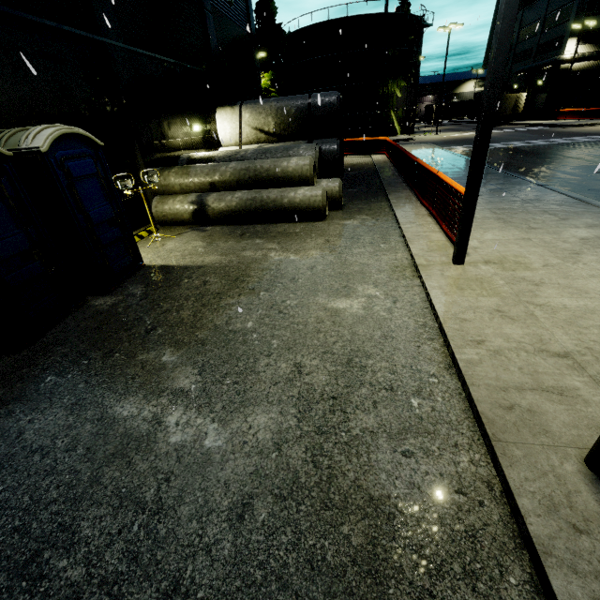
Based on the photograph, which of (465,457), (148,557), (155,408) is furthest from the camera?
(155,408)

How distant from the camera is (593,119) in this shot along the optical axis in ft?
112

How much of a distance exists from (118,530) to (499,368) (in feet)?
12.9

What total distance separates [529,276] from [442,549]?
4.62m

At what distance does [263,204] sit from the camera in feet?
30.3

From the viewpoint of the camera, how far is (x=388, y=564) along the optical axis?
208 centimetres

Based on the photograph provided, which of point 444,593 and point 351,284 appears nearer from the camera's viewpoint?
point 444,593

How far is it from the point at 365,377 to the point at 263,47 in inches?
1808

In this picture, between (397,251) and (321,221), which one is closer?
(397,251)

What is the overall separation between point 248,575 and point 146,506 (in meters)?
1.05

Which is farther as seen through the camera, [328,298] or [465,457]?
[328,298]

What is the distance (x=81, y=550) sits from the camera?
7.55 feet

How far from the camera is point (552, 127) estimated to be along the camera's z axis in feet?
107

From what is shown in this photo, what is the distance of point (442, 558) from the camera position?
82.0 inches

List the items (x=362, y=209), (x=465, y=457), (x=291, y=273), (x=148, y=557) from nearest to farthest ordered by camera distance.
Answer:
(x=148, y=557)
(x=465, y=457)
(x=291, y=273)
(x=362, y=209)

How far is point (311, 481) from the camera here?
2604 mm

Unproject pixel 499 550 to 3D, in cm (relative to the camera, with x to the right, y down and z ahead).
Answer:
(139, 175, 209)

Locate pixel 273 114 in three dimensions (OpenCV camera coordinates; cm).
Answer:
(-117, -813, 1318)

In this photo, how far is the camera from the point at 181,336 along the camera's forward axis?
4.64 metres

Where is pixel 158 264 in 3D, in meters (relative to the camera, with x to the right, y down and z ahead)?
(-3.43, -0.85, 7.29)

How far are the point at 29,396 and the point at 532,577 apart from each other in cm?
530

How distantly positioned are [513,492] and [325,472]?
1.44 m

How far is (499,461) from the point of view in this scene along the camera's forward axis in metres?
2.48
